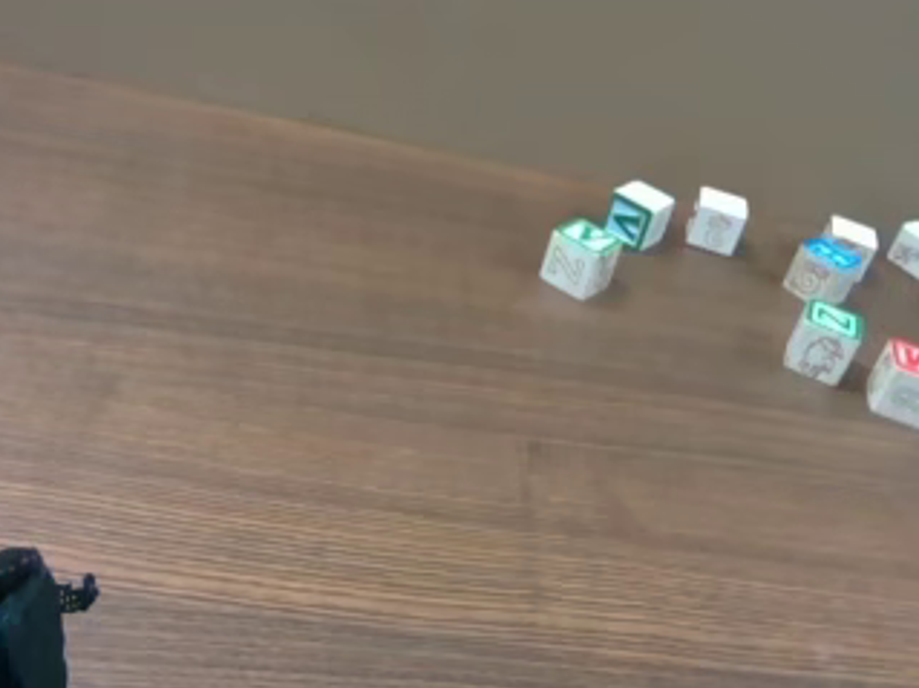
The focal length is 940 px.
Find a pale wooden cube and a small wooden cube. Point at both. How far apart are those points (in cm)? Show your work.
Pale wooden cube: pixel (825, 338), depth ≈ 48.4 cm
Small wooden cube: pixel (583, 249), depth ≈ 49.6 cm
Offset across the image ≈ 13.3 cm
Depth offset = 49.6 - 48.4 = 1.2 cm
Straight-line distance = sqrt(offset across the image^2 + depth offset^2) = sqrt(13.3^2 + 1.2^2) = 13.4 cm
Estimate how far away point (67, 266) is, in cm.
41.7
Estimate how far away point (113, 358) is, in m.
0.37
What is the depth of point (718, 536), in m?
0.37
